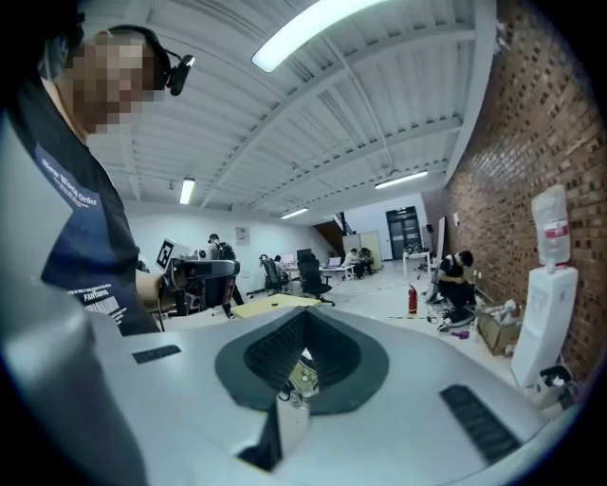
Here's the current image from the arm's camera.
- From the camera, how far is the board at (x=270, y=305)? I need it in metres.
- Roughly 1.31m.
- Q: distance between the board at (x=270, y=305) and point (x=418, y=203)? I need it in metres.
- Roughly 6.97m.
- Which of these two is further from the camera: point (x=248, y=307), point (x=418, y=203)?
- Point (x=418, y=203).
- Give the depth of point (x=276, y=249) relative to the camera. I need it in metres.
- Roughly 5.52m.
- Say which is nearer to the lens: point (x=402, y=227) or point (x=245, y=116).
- Point (x=245, y=116).
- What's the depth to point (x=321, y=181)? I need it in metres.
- Roughly 3.68m.
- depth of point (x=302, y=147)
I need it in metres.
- Roughly 2.29m.
